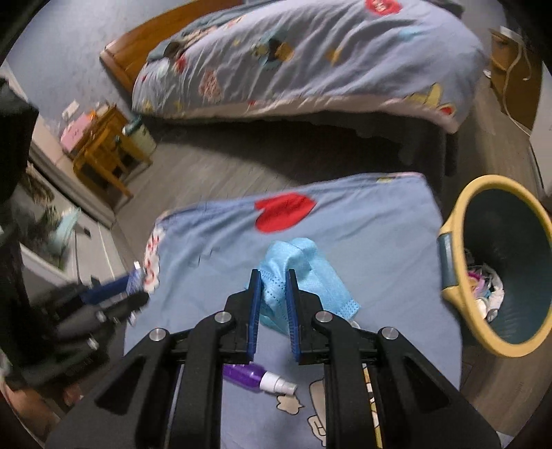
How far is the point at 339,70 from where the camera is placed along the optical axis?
328 millimetres

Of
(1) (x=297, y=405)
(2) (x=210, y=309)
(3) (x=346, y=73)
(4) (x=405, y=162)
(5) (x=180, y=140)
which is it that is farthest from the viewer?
(5) (x=180, y=140)

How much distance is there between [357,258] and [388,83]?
274 millimetres

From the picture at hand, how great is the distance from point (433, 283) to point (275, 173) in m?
0.612

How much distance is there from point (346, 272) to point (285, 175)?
1.677 feet

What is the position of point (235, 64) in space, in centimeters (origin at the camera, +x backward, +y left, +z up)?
(-51.8, 11.9, 50.9)

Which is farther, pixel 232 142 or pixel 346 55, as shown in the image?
pixel 232 142

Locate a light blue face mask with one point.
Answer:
[299, 273]

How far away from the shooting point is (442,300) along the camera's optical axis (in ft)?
0.567

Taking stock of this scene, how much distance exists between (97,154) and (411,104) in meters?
1.652

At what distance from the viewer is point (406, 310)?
18.8 cm

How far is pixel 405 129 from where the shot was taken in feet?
1.169

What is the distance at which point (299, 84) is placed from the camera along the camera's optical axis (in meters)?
0.427

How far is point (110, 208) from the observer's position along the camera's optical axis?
42.84 inches

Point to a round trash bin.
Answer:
[459, 286]

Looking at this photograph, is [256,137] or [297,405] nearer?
[297,405]

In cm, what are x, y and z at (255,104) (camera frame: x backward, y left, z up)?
(-57.4, 5.5, 37.2)

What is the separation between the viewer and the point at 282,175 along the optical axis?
70.1 cm

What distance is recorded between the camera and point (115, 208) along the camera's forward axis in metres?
1.095
